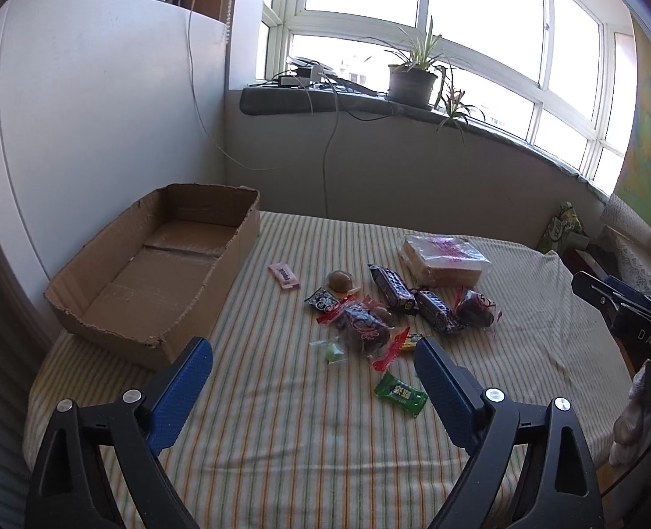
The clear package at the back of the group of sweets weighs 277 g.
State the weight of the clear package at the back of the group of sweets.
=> 277 g
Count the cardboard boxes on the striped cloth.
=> There is one cardboard box.
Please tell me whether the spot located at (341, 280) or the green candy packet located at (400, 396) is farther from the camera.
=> the spot located at (341, 280)
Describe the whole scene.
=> An empty open cardboard box sits on a striped cloth, with a loose group of wrapped sweets and a clear package to its right. Behind them, a potted plant and some cables rest on a sill below large bright windows. Dark gripper jaws with blue pads reach in from the lower corners.
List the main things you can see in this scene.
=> Cardboard box, wrapped sweets, clear package, striped cloth, potted plant, windows, cables, gripper jaws
